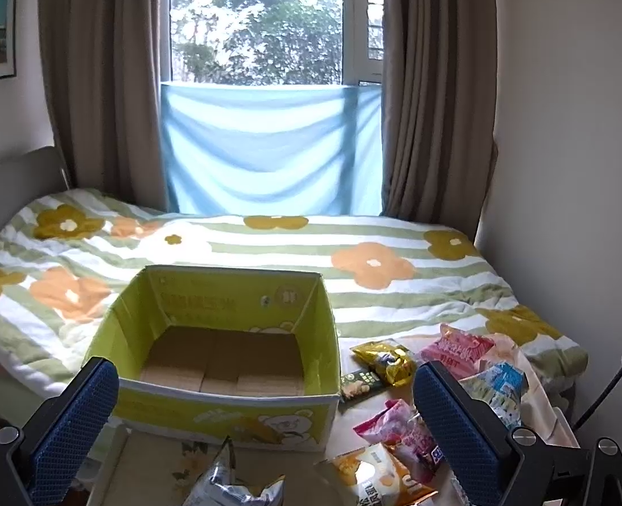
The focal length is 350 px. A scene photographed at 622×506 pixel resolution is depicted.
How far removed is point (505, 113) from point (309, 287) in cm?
131.0

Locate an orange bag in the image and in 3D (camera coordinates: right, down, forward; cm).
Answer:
(381, 489), at (8.3, 24.7, 30.6)

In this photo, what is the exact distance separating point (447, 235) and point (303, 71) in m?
0.999

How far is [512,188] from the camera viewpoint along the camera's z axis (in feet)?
4.253

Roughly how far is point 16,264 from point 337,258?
112.0 centimetres

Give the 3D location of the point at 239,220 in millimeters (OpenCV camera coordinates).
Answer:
(-294, -134, 1422)

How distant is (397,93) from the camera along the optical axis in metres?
1.378

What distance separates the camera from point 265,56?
58.04 inches

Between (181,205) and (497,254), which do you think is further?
(181,205)

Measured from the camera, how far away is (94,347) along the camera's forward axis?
361 millimetres

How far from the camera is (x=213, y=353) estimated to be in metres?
0.542

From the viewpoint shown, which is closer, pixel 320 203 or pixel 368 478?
pixel 368 478

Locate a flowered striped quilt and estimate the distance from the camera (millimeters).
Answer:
(267,255), 1222 millimeters

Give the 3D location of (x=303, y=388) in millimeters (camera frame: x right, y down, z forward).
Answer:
(-8, 201, 496)

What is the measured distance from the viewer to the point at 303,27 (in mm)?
1421

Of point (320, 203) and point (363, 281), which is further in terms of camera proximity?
point (320, 203)

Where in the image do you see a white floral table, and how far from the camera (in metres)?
(136, 489), 0.313 metres

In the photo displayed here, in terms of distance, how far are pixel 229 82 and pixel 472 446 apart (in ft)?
5.690

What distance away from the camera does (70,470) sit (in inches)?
2.46

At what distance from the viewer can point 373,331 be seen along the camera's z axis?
896 millimetres
